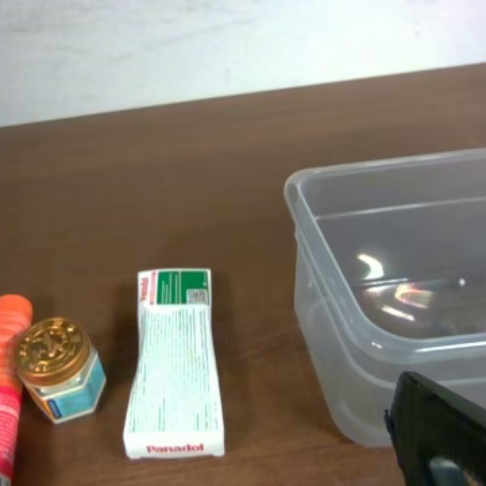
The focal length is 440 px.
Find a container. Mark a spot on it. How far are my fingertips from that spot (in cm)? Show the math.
Where the fingertips would meet: at (179, 399), depth ≈ 9.5 cm
Container: at (61, 370), depth ≈ 23.1 cm
Forward = object depth - fingertip depth = 23.1 - 9.5 = 13.6 cm
Right of the fingertips ≈ -6.4 cm
Down from the fingertips ≈ 3.3 cm
Straight-line distance = sqrt(forward^2 + right^2 + down^2) = sqrt(13.6^2 + (-6.4)^2 + 3.3^2) = 15.4 cm
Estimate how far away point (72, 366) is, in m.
0.233
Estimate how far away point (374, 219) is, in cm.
29.3
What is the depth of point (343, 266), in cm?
30.7
